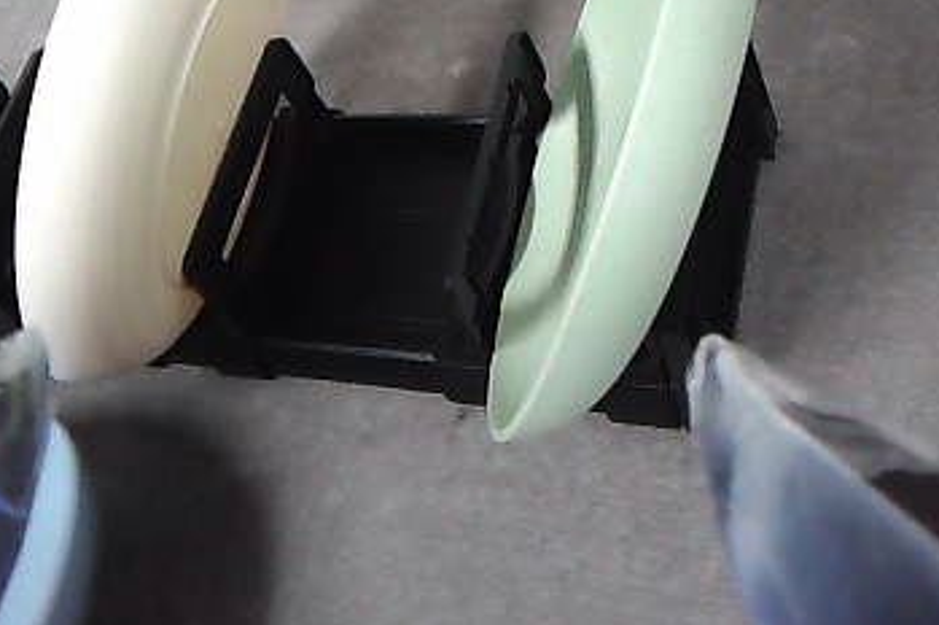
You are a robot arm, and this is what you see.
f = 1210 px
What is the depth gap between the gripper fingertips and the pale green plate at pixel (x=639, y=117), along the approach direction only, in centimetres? About 13.5 cm.
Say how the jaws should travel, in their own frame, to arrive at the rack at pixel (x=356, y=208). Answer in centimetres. 0.7 cm to the left; 13.4 cm down; 33.8 cm forward.
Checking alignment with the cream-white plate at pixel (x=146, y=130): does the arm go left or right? Left.
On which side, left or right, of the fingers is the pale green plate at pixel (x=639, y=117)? Right.
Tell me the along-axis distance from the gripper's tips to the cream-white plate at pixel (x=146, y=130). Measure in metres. About 0.219 m.
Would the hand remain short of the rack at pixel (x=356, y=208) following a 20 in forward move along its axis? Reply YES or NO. NO.
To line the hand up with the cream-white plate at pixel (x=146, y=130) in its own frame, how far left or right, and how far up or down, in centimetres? 6.7 cm to the left; 5.5 cm down.
